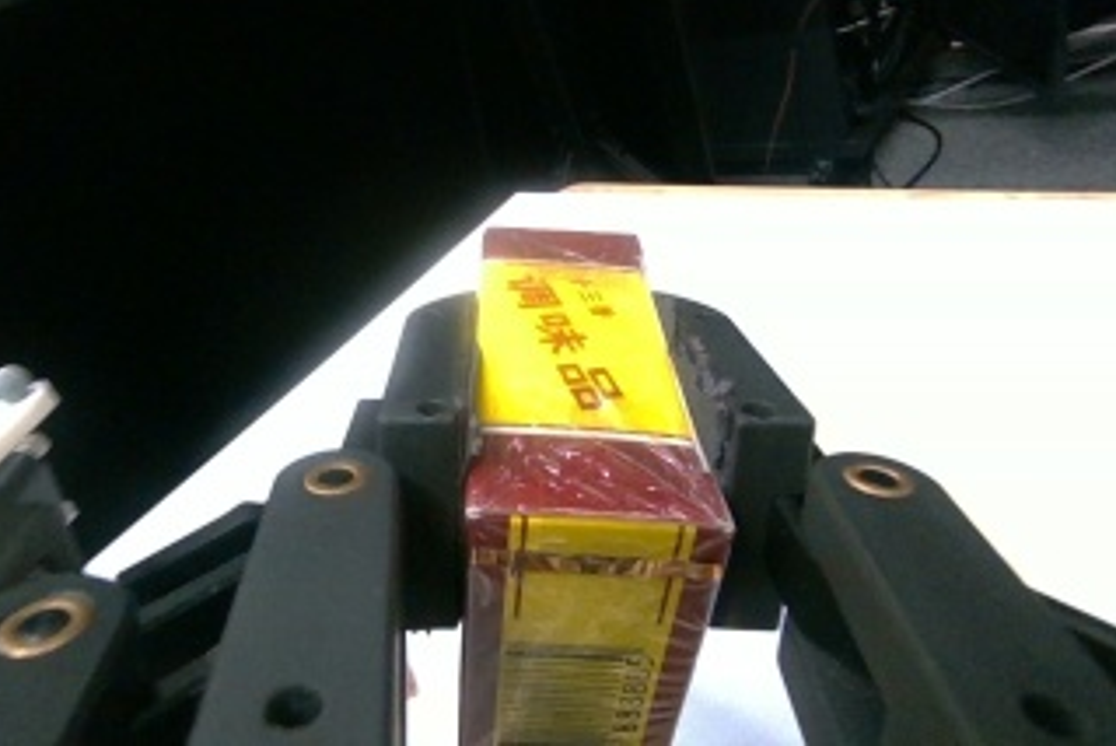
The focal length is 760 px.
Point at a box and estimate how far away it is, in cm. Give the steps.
Location: (596, 509)
Edges: (466, 486), (718, 491)
Apparent span = √((718 − 466)² + (491 − 486)²) = 252 px
Physical span ≈ 2.4 cm
Distance = focal length × physical span / apparent span = 760 × 2.4 / 252 = 7.2 cm
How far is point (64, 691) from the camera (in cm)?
4.8
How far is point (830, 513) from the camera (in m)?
0.066
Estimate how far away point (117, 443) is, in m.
1.080
